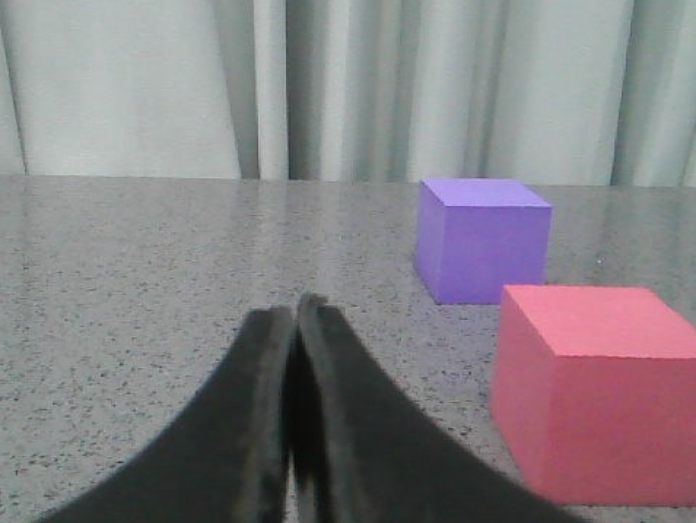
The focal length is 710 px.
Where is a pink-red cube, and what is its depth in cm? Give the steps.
Pixel: (604, 390)
Opposite edges: (608, 505), (613, 287)
Size in the image = √((613 - 608)² + (505 - 287)²) = 218 px
Actual size ≈ 8.1 cm
Depth = focal length · actual size / size in the image = 710 · 8.1 / 218 = 26.4 cm
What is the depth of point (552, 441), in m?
0.248
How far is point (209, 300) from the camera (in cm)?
41.0
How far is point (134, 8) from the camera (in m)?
0.627
